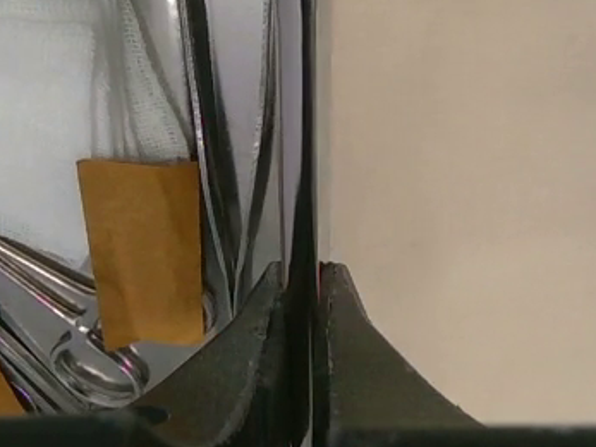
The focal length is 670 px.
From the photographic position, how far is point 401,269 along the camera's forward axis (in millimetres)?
286

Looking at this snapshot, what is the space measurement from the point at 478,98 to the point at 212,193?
0.379ft

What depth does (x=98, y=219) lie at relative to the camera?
7.93 inches

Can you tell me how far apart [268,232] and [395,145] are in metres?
0.086

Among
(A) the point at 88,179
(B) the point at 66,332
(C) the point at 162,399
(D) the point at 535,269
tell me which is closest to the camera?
(C) the point at 162,399

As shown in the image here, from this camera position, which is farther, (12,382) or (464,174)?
(464,174)

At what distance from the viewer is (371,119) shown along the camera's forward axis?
0.255 metres

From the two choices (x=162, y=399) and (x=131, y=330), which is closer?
(x=162, y=399)

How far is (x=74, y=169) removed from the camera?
197 millimetres

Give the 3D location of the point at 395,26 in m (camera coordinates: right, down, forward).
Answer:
(0.036, -0.072, 0.238)

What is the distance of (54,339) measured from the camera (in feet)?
0.722

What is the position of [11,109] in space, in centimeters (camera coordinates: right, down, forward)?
(-8.0, -3.2, 19.1)

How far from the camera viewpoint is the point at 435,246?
0.281 meters

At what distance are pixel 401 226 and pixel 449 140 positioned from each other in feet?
0.136

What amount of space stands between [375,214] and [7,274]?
13.6cm

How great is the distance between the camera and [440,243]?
0.919ft

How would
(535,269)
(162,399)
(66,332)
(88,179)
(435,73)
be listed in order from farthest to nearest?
1. (535,269)
2. (435,73)
3. (66,332)
4. (88,179)
5. (162,399)

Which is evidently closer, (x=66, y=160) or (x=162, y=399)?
(x=162, y=399)

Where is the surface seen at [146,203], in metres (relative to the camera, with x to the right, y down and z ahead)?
(-0.043, -0.006, 0.198)

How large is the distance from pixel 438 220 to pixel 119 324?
13.2 centimetres

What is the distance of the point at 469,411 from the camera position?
323 mm

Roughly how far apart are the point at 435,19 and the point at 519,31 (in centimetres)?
3.2

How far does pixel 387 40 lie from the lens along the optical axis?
24.0 cm
